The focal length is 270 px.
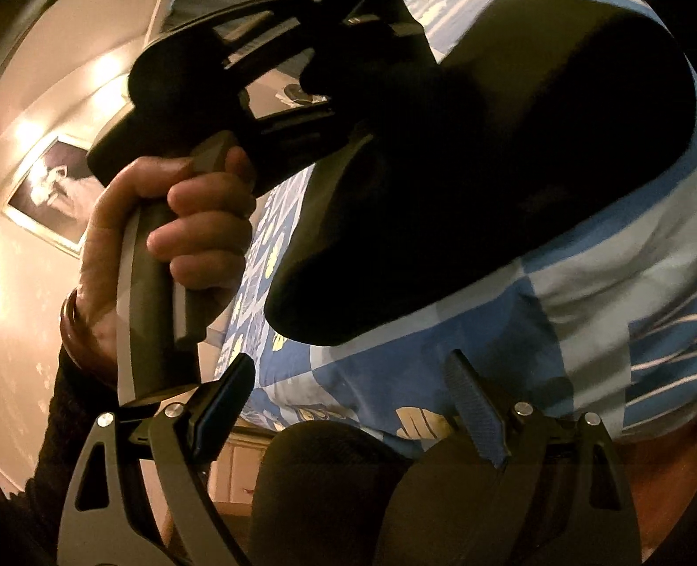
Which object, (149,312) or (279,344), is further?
(279,344)

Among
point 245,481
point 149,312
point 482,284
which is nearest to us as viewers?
point 149,312

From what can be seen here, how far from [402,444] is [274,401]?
259 mm

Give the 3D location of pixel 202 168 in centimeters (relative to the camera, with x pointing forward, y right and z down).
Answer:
(9.1, -5.9, -4.7)

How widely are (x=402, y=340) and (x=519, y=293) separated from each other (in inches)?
3.39

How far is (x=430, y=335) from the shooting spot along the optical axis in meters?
0.16

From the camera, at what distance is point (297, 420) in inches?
17.01

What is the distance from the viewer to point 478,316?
12.8 cm

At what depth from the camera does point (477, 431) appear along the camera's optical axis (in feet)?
0.24

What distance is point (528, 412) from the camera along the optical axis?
0.06 m

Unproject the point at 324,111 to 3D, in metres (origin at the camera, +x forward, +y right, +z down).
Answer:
(0.137, -0.014, -0.102)

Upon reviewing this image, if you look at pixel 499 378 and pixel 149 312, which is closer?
pixel 149 312

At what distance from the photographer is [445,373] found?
0.349ft

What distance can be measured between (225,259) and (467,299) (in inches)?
4.77

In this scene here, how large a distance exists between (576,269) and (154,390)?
174 millimetres

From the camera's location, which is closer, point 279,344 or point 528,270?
point 528,270

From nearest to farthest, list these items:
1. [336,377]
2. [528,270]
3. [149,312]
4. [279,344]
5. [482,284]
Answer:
1. [149,312]
2. [528,270]
3. [482,284]
4. [336,377]
5. [279,344]

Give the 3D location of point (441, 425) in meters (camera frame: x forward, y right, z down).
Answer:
(0.157, 0.063, 0.097)

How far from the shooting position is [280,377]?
0.36m

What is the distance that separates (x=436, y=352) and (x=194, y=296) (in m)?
0.13

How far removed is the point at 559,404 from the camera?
0.09 metres

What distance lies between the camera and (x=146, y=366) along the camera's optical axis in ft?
0.24

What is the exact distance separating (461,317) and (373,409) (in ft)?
0.41
